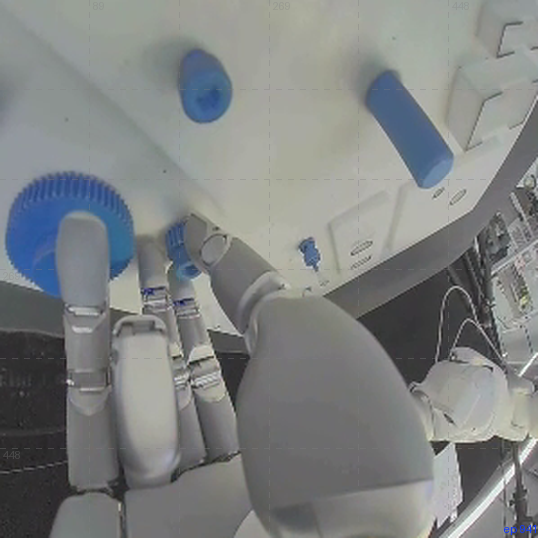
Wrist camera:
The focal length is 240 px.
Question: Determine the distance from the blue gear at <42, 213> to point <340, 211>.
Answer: ~18.2 cm

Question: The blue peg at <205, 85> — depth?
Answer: ~5.3 cm

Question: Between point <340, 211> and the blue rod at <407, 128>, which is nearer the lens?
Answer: The blue rod at <407, 128>

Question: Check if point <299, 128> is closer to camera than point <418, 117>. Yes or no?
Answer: No

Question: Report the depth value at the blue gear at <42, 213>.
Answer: ~6.6 cm

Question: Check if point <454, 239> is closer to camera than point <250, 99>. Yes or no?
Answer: No

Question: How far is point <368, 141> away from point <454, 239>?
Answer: ~41.5 cm

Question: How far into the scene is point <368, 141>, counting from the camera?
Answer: ~11.3 cm

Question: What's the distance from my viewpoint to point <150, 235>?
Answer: ~12.4 cm

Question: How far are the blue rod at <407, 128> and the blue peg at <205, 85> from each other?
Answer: ~6.9 cm

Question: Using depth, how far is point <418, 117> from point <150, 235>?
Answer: ~13.2 cm

